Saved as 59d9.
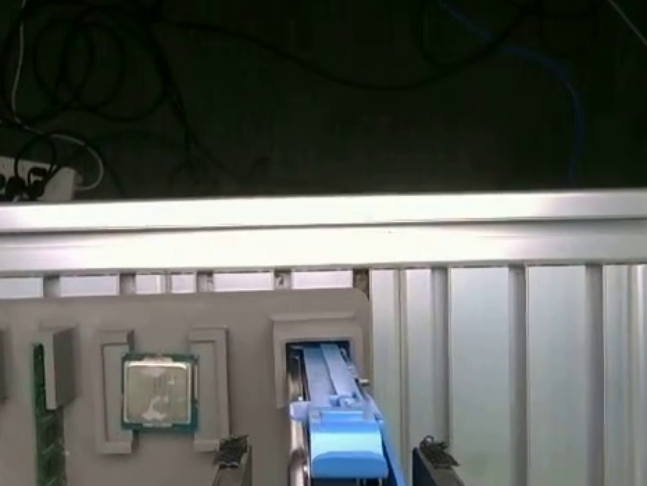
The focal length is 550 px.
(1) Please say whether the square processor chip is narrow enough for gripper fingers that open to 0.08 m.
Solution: yep
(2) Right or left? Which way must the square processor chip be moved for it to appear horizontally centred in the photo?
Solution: right
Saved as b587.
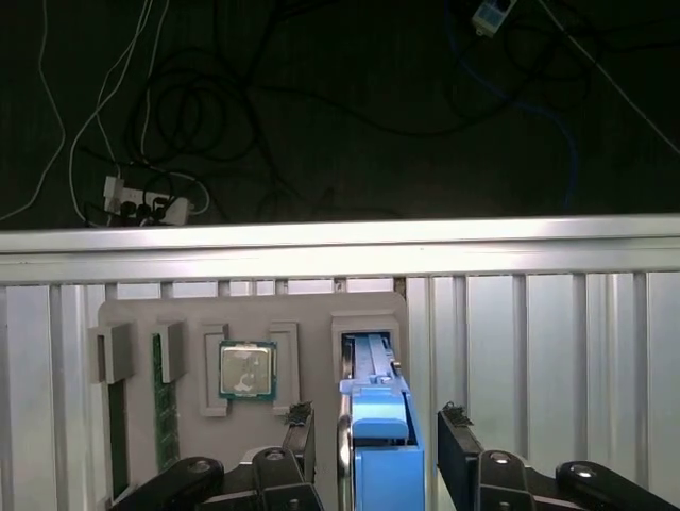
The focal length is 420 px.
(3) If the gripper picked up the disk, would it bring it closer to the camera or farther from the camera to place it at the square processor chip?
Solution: farther
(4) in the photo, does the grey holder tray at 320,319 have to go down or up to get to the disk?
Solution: down
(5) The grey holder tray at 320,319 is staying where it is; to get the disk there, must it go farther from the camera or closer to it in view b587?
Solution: farther
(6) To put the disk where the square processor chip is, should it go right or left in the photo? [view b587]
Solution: left
